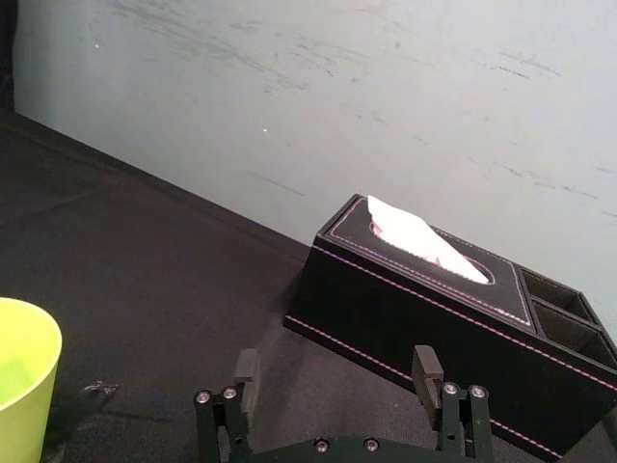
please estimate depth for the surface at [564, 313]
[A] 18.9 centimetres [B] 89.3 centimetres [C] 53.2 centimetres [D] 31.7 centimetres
D
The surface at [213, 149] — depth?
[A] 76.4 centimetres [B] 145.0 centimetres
A
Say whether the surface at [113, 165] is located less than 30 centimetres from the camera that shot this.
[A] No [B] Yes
A
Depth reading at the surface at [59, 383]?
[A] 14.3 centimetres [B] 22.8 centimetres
B
